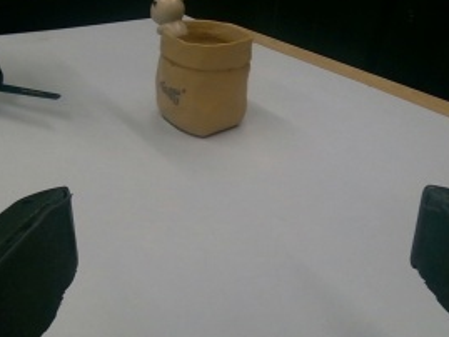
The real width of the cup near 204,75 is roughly 7.4 centimeters.
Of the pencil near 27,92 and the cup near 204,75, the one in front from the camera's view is the cup.
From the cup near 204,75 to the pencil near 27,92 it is 17.3 centimeters.
